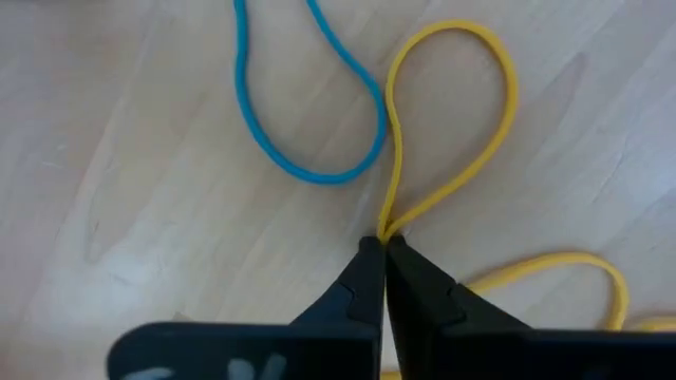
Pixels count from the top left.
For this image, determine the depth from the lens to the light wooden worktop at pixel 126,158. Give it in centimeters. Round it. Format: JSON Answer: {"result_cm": 10}
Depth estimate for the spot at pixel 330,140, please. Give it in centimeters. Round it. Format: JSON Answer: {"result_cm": 9}
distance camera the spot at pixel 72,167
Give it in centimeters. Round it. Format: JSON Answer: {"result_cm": 10}
